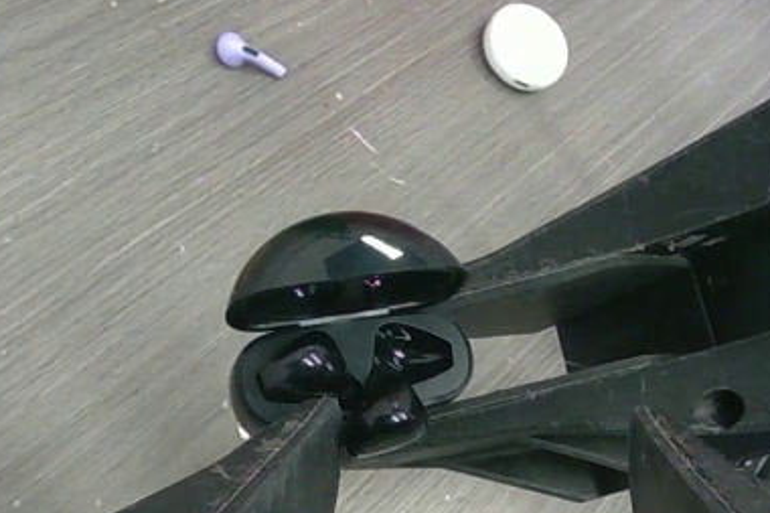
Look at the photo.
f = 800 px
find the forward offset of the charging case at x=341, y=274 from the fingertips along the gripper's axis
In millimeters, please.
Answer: The forward offset of the charging case at x=341, y=274 from the gripper's fingertips along the gripper's axis is 16 millimeters.
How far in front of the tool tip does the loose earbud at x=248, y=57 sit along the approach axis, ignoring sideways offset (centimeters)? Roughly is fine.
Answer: The remaining forward travel before the fingers are even with the loose earbud at x=248, y=57 is 25 centimeters.
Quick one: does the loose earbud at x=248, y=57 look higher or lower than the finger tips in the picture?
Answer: The loose earbud at x=248, y=57 is higher in the picture.
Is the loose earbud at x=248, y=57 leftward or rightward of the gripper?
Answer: To line up with the loose earbud at x=248, y=57, the gripper must shift left.
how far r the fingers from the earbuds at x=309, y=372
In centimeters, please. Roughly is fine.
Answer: Measured at the fingertips, my distance to the earbuds at x=309, y=372 is 3 centimeters.
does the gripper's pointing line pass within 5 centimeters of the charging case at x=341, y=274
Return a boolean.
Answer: True
